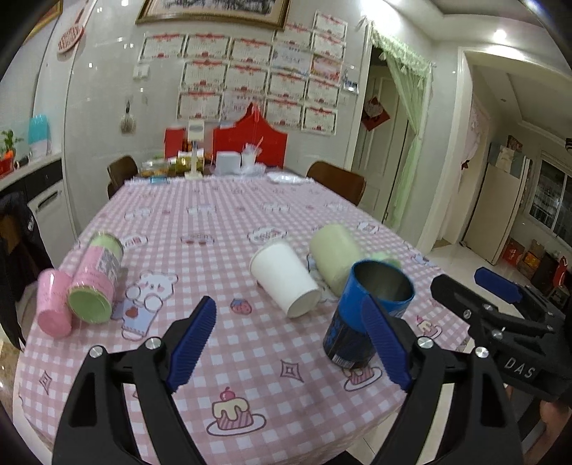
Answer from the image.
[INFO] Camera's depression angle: 27 deg
